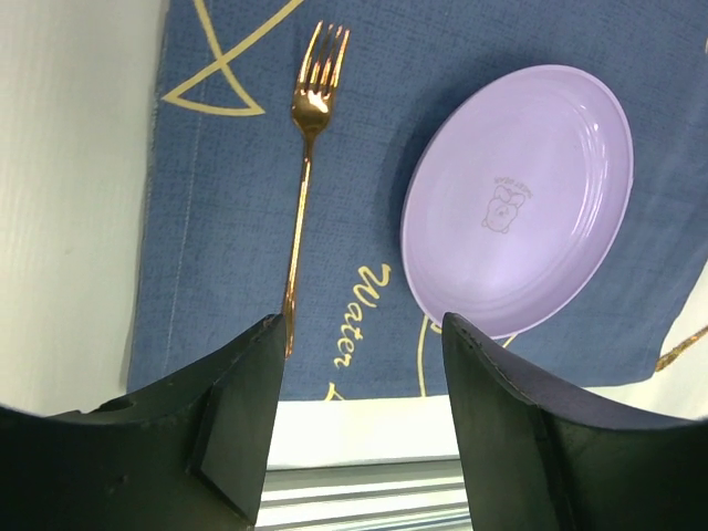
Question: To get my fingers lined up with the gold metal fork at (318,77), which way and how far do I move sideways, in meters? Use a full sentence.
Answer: The lateral shift required before the jaws line up with the gold metal fork at (318,77) is 0.026 meters left.

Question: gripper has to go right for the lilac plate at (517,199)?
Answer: Yes.

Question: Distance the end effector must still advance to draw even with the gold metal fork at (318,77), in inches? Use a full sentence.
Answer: The remaining forward travel before the fingers are even with the gold metal fork at (318,77) is 6.0 inches.

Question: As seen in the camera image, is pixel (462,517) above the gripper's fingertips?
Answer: No.

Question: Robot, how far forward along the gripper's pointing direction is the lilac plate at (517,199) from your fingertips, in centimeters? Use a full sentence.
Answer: The lilac plate at (517,199) lies ahead of the gripper tips, along the gripper axis, by 16.8 centimeters.

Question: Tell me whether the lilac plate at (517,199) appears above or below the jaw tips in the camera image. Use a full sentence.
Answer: In the camera image, the lilac plate at (517,199) is above the jaw tips.

